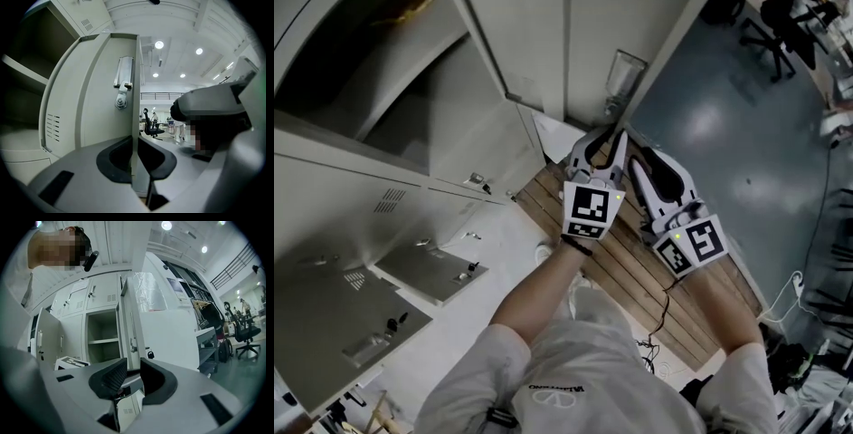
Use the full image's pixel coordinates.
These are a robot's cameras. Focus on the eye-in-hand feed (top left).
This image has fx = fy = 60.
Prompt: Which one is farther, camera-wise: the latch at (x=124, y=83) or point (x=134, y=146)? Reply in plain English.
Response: Out of the latch at (x=124, y=83) and point (x=134, y=146), the one further from the camera is the latch at (x=124, y=83).

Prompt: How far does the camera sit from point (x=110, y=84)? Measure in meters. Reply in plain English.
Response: The camera depth at point (x=110, y=84) is 0.14 m.

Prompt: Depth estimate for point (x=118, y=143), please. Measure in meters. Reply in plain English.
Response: Seen from the camera, point (x=118, y=143) lies at a depth of 0.08 m.

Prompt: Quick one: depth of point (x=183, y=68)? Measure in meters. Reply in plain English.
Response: The camera depth at point (x=183, y=68) is 4.21 m.

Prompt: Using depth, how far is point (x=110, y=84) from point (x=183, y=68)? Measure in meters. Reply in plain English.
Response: The 3D distance between point (x=110, y=84) and point (x=183, y=68) comes to 6.85 m.

